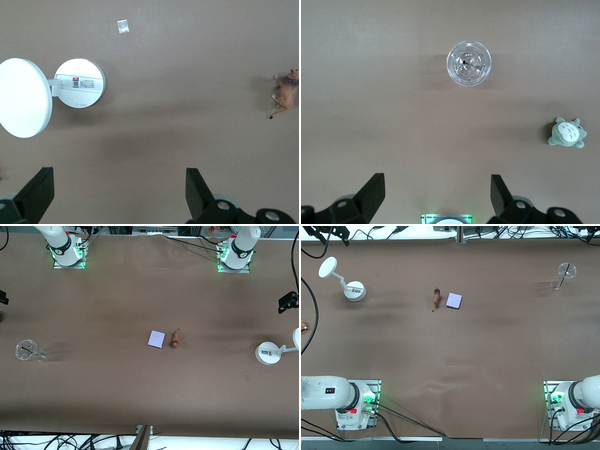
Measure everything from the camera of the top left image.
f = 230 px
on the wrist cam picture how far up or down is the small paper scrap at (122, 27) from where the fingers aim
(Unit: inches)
6.9 in up
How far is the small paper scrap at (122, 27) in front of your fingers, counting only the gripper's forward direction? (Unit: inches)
15.5 in
